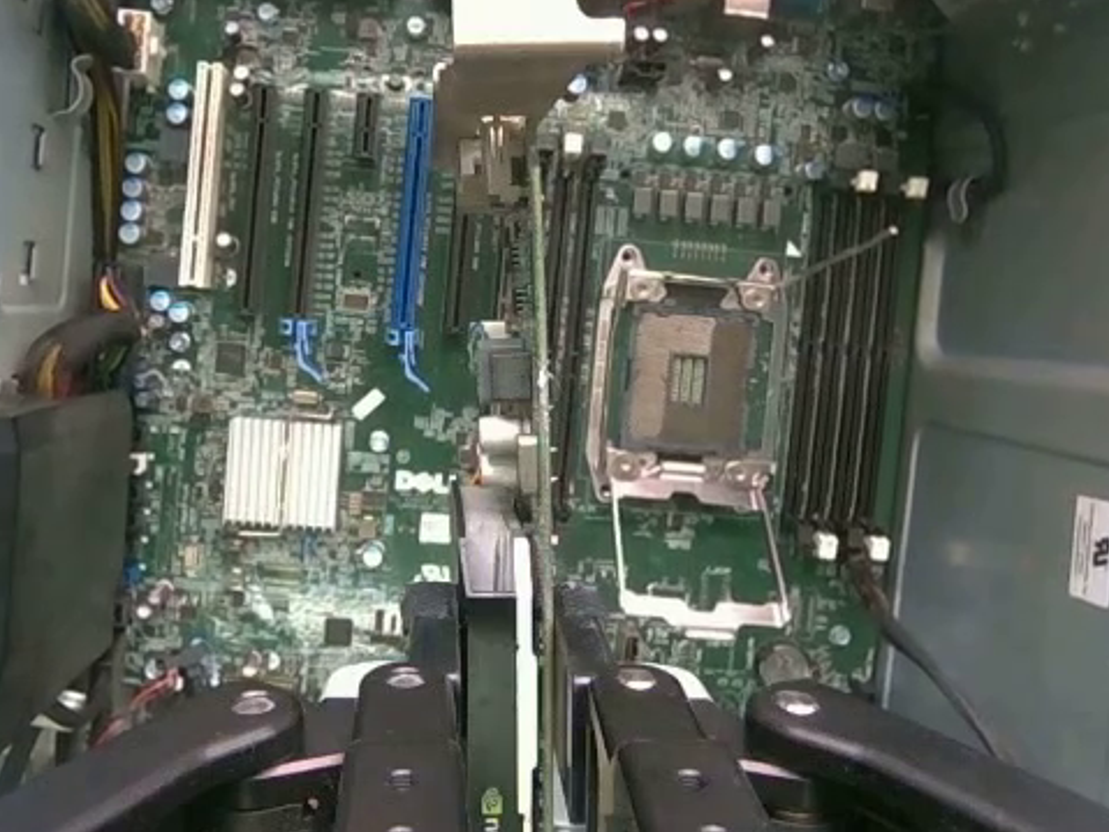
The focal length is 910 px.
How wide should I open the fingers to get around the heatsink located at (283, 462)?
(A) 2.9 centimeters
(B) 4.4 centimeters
B
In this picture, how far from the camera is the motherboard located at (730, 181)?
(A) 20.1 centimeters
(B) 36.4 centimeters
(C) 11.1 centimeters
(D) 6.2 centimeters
B
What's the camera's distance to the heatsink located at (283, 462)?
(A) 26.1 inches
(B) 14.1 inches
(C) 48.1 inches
B
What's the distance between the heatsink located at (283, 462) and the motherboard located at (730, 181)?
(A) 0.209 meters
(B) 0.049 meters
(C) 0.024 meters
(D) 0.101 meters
A
